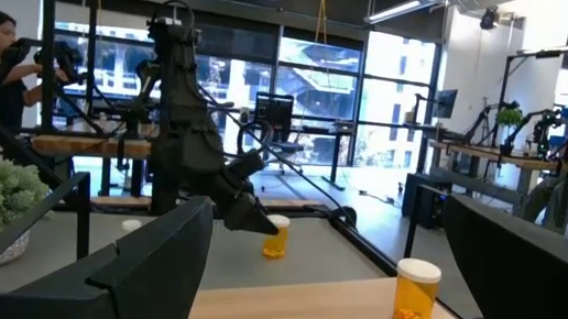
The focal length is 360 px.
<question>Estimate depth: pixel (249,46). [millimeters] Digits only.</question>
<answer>4194</answer>
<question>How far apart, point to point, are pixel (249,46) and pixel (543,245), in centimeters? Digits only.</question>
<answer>436.0</answer>
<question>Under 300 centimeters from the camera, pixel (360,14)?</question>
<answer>no</answer>
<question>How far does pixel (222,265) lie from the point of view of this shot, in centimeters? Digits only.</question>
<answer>55.2</answer>
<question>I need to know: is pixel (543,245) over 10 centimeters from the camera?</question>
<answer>no</answer>
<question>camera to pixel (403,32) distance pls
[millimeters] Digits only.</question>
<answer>4410</answer>
